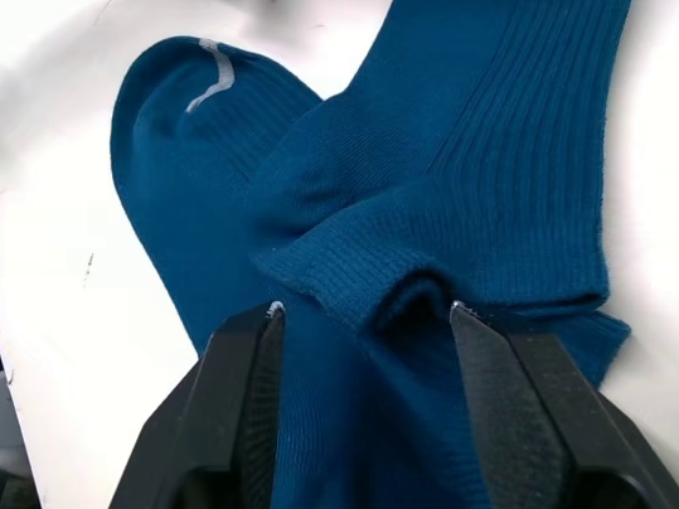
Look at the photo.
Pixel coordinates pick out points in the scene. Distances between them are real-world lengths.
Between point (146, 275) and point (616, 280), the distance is 137 mm.
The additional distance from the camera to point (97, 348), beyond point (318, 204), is 22 mm.
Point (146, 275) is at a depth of 163 mm.
